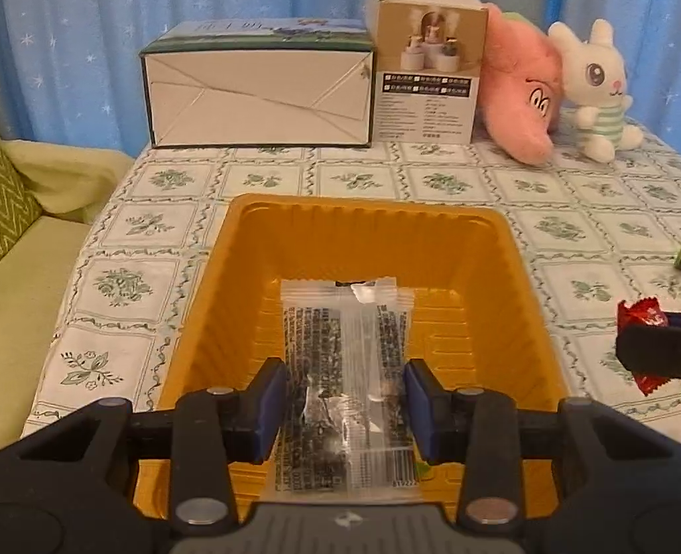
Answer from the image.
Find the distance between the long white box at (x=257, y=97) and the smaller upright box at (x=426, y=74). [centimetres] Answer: about 20.5 cm
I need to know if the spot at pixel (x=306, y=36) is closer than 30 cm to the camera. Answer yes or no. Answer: no
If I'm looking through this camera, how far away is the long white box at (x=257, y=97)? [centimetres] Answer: about 54.7 cm
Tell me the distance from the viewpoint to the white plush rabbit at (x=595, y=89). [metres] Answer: about 0.543 m
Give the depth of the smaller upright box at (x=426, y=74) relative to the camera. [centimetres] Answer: about 55.6 cm
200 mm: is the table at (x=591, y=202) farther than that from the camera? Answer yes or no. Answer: yes
